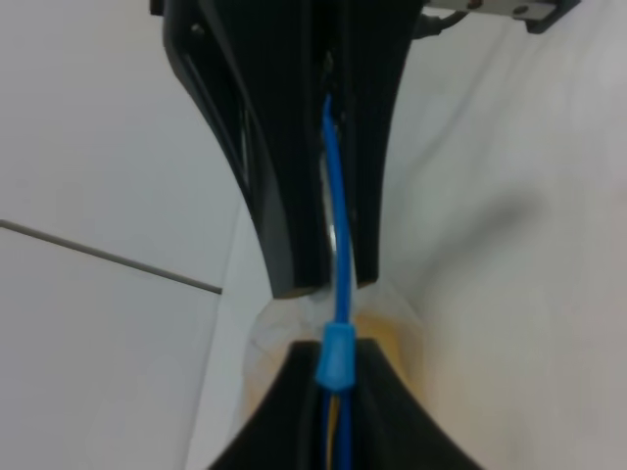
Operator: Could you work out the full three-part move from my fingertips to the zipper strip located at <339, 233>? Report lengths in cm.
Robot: right by 0.1cm, up by 3.2cm, forward by 0.4cm
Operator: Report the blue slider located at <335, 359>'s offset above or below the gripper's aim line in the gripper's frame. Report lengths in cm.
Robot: up by 1.6cm
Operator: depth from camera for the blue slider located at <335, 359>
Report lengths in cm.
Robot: about 10.4cm
